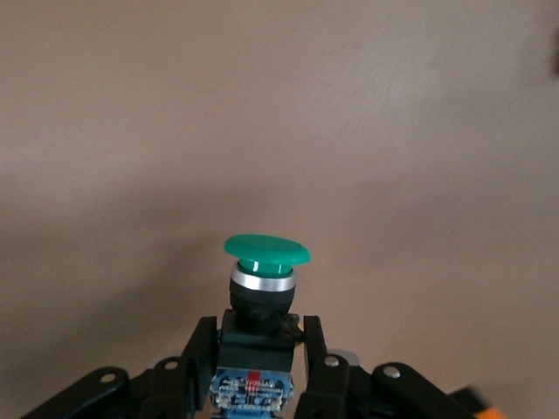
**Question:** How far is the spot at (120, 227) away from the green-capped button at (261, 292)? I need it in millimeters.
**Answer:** About 207 millimeters apart.

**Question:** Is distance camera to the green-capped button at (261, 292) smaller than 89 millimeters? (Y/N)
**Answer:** N.

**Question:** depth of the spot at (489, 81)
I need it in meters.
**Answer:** 0.293 meters from the camera.

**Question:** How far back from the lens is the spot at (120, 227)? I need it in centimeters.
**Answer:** Approximately 30.0 centimeters.

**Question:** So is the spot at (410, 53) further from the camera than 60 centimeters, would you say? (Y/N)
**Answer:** N.

